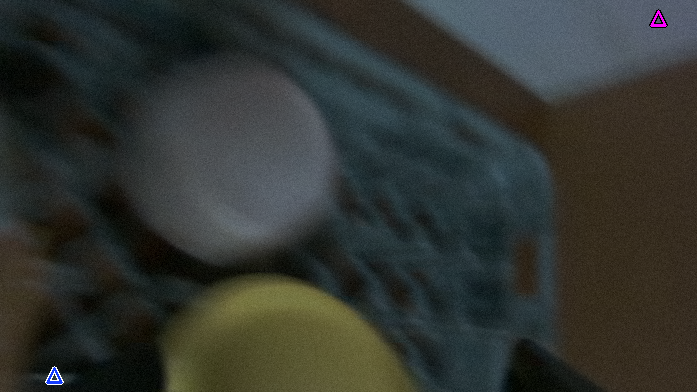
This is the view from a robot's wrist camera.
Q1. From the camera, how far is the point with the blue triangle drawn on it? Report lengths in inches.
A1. 9.4 inches.

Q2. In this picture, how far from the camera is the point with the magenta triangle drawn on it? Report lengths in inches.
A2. 19.0 inches.

